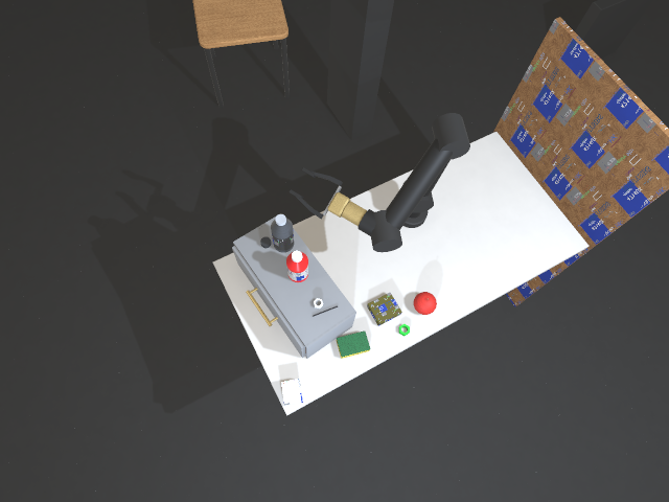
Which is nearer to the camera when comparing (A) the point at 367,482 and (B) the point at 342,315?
(B) the point at 342,315

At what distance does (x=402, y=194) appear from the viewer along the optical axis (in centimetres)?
133.9

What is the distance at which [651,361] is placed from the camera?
2282 millimetres

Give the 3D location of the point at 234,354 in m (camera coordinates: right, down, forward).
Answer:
(-0.454, 0.468, 2.213)

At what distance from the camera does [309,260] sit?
1.484 m

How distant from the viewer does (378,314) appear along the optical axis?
1.556 meters

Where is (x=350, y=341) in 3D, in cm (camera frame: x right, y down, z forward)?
(5.0, 28.1, 151.5)

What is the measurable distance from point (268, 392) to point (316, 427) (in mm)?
258

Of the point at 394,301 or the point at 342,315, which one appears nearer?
the point at 342,315

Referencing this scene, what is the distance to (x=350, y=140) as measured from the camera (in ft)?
8.899

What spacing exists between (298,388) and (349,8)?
1570 mm

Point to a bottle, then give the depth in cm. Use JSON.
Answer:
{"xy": [282, 233], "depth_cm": 138.1}

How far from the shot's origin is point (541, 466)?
2.077 metres

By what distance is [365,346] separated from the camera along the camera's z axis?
151.0 centimetres

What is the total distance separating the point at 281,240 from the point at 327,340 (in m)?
0.341

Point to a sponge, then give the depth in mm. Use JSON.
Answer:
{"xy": [352, 344], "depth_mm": 1511}

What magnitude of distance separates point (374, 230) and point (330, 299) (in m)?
0.249

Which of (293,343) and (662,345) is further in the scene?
(662,345)

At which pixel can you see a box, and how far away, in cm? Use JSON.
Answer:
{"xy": [292, 392], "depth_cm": 143.8}

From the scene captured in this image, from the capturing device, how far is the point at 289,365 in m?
1.509
